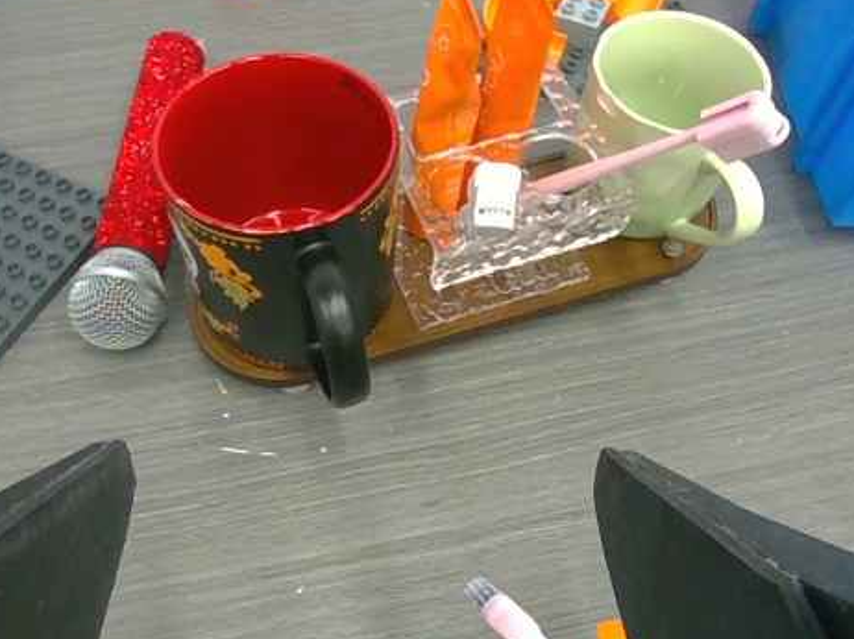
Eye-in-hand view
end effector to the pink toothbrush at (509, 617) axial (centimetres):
1.0
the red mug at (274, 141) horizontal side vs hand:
left
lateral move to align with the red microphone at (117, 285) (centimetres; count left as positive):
12.7
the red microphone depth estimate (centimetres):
40.7
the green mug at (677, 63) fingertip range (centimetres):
37.0
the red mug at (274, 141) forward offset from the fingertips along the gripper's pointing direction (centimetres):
25.6
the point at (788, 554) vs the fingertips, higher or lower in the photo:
lower
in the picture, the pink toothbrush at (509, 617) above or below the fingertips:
below
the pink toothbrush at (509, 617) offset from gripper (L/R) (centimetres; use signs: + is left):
-4.2
